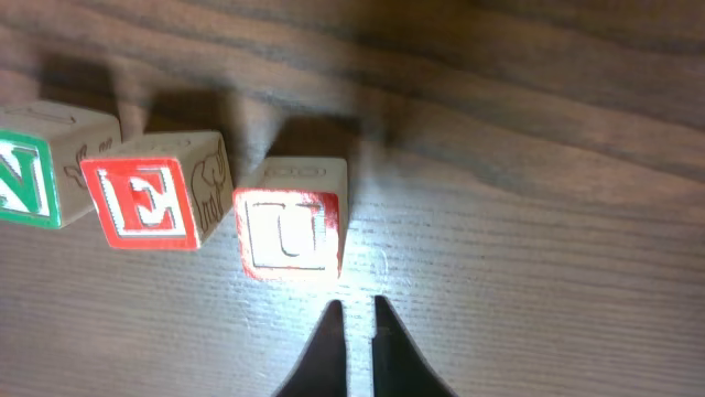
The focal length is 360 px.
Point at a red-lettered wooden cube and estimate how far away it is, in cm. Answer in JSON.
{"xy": [160, 182], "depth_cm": 10.0}
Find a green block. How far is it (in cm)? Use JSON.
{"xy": [28, 185], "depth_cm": 10.3}
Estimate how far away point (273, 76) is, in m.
0.115
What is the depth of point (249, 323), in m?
0.158
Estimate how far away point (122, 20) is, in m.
0.112
